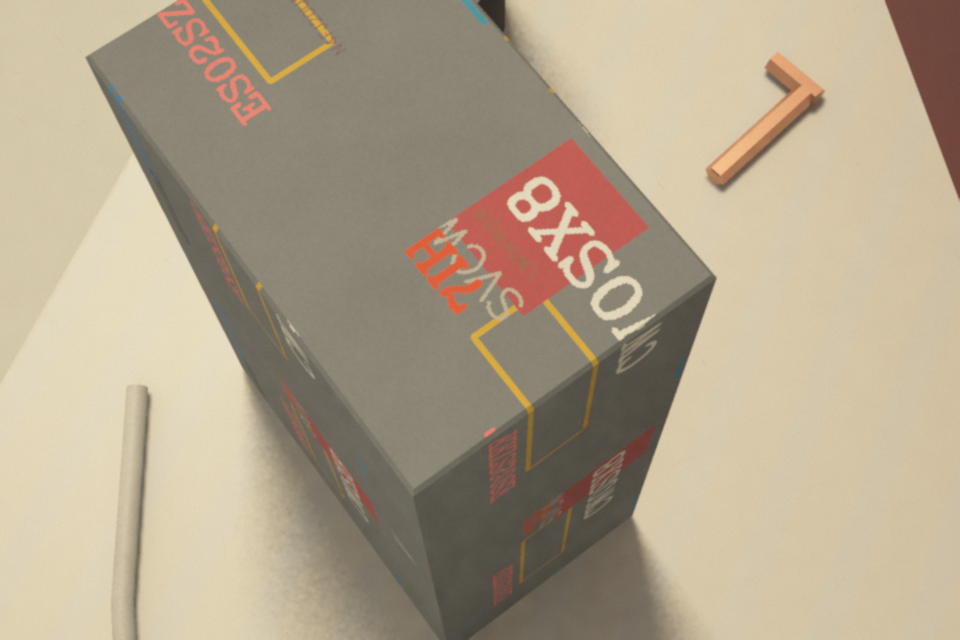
- The box at pixel (418, 274) is how far from the camera?
- About 24.7 centimetres
- Does the spot at (238, 225) appear deeper in the image than the spot at (278, 508)?
- No
- Nearer to camera: the hex key at pixel (770, 121), or the spot at (608, 513)?
- The spot at (608, 513)
- What's the camera's distance to the spot at (365, 457)?
- About 26.3 centimetres
